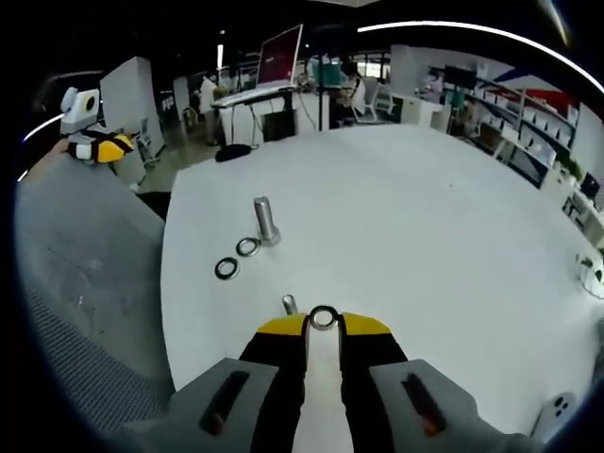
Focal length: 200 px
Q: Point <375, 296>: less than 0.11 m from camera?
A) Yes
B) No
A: B) No
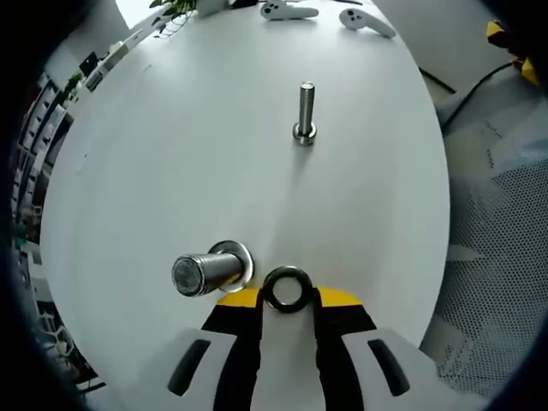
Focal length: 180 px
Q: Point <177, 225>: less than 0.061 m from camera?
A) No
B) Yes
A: A) No
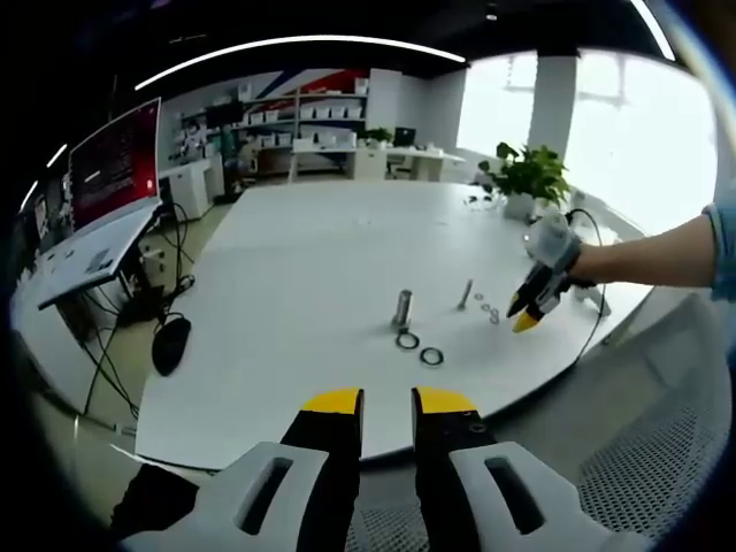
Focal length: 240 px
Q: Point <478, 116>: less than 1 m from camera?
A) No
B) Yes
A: A) No
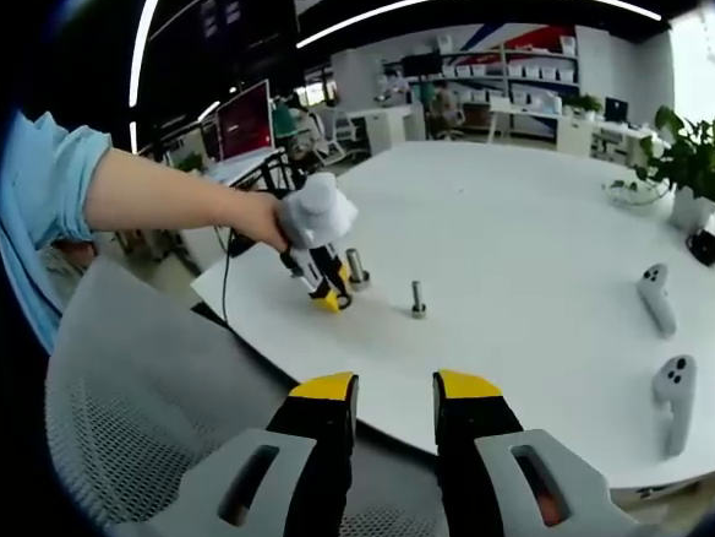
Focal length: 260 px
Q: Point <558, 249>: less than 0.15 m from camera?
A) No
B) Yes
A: A) No
